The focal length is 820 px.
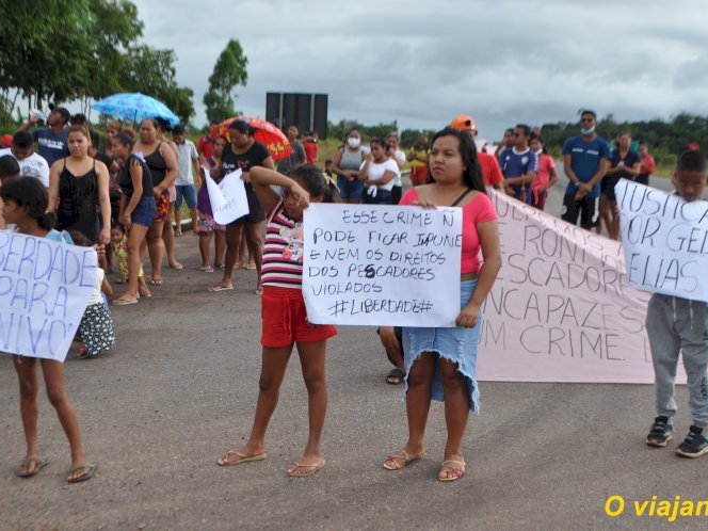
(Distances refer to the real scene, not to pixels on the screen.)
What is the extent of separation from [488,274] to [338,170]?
29.2 feet

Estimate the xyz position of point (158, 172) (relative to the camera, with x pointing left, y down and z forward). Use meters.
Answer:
(2.21, -1.05, 9.27)

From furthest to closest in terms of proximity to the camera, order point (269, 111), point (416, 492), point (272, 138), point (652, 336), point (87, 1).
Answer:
point (87, 1), point (269, 111), point (272, 138), point (652, 336), point (416, 492)

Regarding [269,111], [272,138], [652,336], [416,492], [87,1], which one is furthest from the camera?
[87,1]

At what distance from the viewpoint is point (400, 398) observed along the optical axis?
5.62 metres

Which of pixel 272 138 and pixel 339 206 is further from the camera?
pixel 272 138

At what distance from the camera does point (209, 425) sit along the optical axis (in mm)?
4986

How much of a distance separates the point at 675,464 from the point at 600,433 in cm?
55

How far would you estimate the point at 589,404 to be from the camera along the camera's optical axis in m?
5.56

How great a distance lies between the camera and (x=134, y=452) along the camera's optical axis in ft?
14.8

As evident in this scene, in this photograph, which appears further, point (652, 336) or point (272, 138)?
point (272, 138)

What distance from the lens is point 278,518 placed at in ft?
12.3

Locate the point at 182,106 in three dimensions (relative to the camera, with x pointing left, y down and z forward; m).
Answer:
(10.65, -9.92, 51.03)

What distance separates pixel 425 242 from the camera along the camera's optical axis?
4.19 m

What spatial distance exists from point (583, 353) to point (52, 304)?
12.6ft

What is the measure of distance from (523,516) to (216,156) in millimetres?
9289

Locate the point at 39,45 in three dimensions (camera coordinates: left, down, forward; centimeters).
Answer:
(971, -681, 2541)

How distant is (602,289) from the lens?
6301 millimetres

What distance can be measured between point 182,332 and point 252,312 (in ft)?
3.38

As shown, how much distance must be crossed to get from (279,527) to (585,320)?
3.37 metres

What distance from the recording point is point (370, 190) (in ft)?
39.7

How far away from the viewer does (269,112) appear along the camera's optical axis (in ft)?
62.7

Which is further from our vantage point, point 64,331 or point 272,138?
point 272,138
